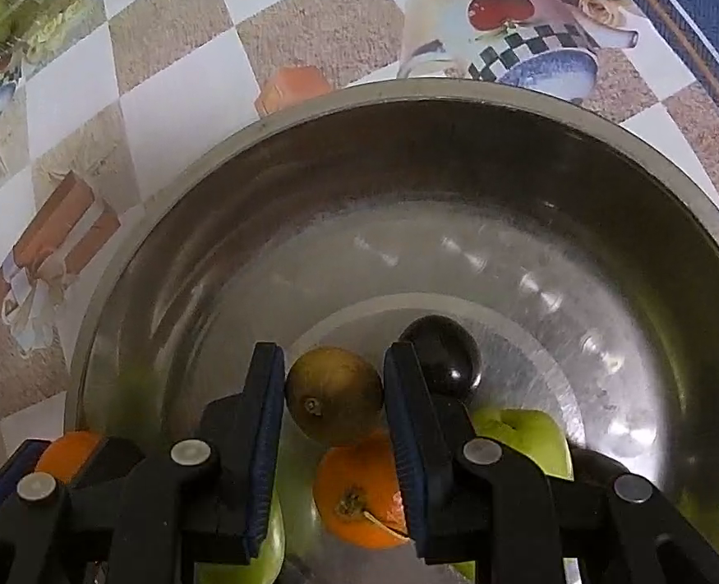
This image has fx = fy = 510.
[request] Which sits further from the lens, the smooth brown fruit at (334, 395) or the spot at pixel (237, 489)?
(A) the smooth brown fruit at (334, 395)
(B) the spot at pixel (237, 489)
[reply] A
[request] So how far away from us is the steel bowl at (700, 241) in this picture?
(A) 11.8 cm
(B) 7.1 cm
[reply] A
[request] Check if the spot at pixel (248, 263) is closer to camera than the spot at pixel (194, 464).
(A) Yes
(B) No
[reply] B
